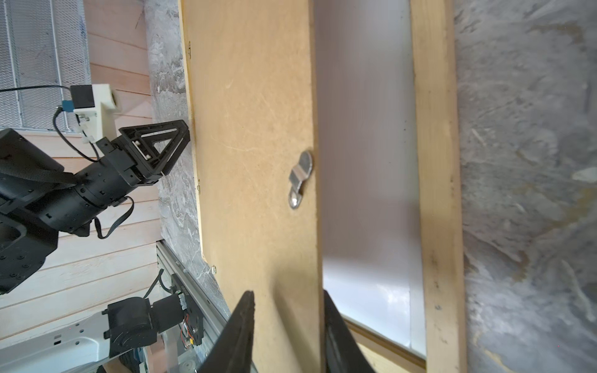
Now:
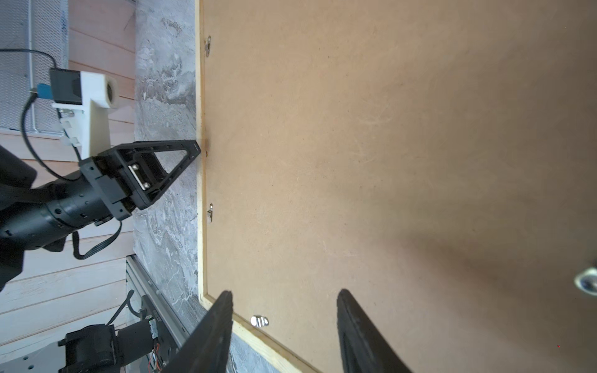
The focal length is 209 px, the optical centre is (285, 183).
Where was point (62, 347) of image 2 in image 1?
[106, 315]
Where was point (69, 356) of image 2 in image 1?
[111, 321]
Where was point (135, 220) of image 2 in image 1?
[160, 208]
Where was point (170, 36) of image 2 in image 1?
[175, 27]
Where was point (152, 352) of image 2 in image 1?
[183, 322]
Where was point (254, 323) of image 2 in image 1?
moved
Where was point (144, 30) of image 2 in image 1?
[153, 25]
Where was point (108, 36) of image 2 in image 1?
[122, 36]
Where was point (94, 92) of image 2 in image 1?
moved
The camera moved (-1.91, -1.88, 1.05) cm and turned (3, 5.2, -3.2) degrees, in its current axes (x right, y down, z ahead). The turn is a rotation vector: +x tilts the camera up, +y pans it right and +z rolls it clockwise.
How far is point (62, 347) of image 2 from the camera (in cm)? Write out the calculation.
Same point in image 1: (106, 315)
Lens distortion: small, but non-square pixels can throw off triangulation
Estimated depth ≈ 34.0 cm
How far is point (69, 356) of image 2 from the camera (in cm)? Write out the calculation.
Same point in image 1: (111, 321)
Lens distortion: small, but non-square pixels can throw off triangulation
Estimated depth ≈ 33.4 cm
